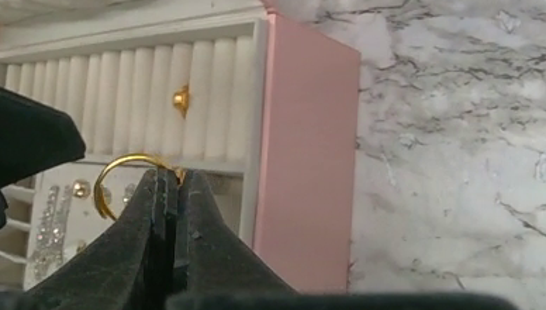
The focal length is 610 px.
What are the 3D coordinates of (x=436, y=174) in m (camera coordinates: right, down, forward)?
(0.074, 0.008, 0.292)

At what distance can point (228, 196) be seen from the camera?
26.1 cm

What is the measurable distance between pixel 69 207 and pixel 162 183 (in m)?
0.215

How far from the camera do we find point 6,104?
0.166 meters

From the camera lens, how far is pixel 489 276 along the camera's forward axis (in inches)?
10.83

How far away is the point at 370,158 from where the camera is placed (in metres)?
0.311

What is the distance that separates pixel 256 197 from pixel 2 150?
0.354ft

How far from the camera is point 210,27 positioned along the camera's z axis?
10.73 inches

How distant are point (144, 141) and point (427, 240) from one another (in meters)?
0.144

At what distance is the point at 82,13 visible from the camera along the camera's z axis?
1.065ft

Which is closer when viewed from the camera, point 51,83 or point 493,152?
point 493,152

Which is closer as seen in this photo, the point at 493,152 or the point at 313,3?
the point at 493,152

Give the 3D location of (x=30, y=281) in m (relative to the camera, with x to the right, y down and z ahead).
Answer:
(-0.135, 0.070, 0.331)

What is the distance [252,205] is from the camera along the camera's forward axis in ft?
0.811

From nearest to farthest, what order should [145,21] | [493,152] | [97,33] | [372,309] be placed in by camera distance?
[372,309], [493,152], [145,21], [97,33]

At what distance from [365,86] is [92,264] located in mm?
246

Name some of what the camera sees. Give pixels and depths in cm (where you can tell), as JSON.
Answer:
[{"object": "opened pink box", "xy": [306, 147], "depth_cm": 27.7}, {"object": "gold stud", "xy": [180, 99], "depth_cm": 29.1}, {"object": "gold ring", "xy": [123, 159]}]

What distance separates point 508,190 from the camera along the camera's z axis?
0.897 feet
